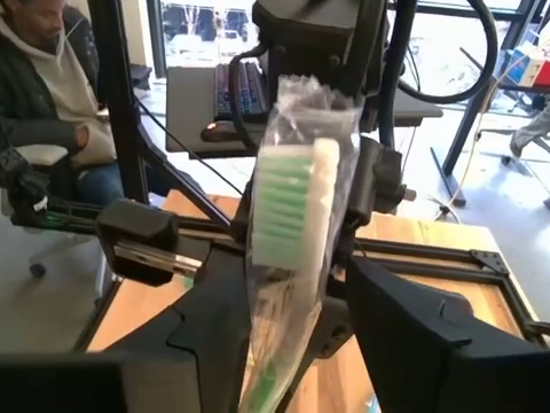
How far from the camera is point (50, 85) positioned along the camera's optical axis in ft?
4.355

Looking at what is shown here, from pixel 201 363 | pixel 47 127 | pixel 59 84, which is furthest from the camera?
pixel 59 84

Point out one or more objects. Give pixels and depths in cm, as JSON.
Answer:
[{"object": "seated person", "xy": [52, 69], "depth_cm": 131.9}]

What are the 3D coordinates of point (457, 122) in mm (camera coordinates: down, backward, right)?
(-738, -3270, 1600)

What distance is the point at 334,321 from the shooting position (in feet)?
0.559

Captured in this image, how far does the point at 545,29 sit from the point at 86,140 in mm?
2911

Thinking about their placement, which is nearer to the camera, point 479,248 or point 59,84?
point 479,248

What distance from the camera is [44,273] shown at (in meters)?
1.719

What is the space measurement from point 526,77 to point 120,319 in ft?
7.219

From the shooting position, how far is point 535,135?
270.2 centimetres

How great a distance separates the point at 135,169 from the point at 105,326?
272 millimetres

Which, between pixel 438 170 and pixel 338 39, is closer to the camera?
pixel 338 39

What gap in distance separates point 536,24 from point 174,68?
10.432 feet

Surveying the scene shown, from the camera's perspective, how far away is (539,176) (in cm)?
284.7

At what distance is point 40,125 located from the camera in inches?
48.74

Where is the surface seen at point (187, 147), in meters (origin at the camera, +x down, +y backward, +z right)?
(-0.151, -0.940, -0.224)

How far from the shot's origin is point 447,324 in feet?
0.217

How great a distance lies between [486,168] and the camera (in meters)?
2.875
